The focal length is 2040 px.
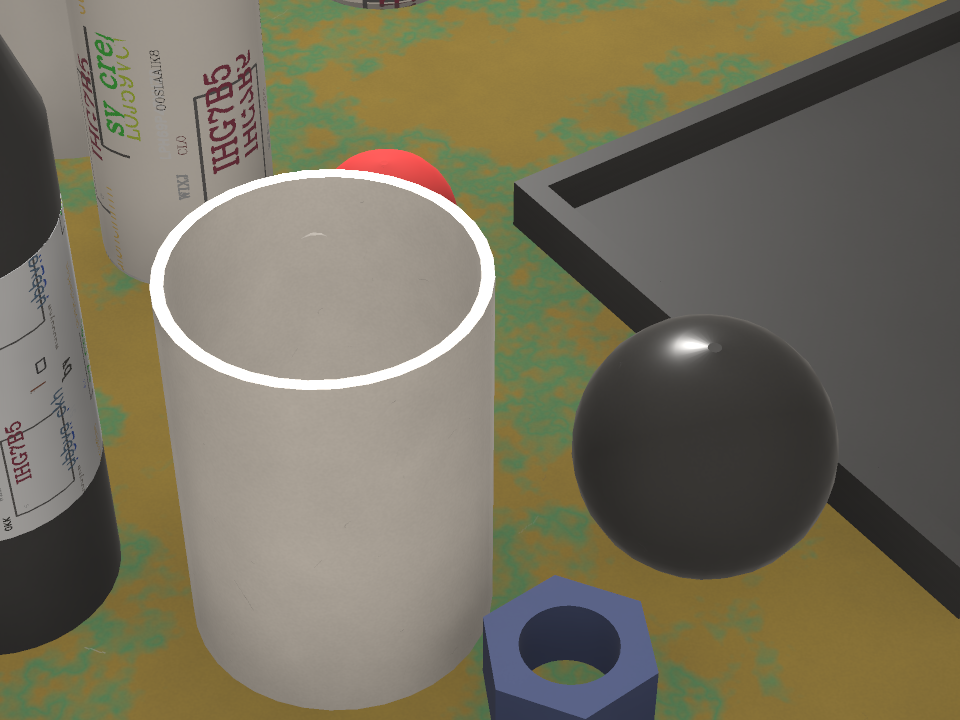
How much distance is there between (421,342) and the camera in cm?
50.2

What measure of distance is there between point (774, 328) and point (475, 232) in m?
0.159

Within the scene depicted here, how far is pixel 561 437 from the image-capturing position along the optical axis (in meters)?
0.563

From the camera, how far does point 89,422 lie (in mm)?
487

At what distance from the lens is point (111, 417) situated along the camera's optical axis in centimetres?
56.9

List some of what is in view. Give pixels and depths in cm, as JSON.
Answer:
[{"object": "nut", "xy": [573, 636], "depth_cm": 49.8}]

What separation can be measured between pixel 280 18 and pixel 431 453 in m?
0.314

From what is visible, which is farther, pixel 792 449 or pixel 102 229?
pixel 102 229

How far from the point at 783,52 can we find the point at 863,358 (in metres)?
0.162

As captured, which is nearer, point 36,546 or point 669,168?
point 36,546

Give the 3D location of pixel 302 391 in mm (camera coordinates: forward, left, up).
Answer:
(422, 37, -7)

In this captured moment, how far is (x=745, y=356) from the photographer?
490 millimetres

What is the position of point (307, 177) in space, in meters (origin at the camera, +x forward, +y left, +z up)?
(0.476, 0.040, 0.043)

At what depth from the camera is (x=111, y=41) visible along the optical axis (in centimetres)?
54.9

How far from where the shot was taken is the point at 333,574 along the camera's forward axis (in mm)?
460

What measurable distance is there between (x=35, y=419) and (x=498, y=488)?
13.8 cm

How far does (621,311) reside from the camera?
1.961 ft
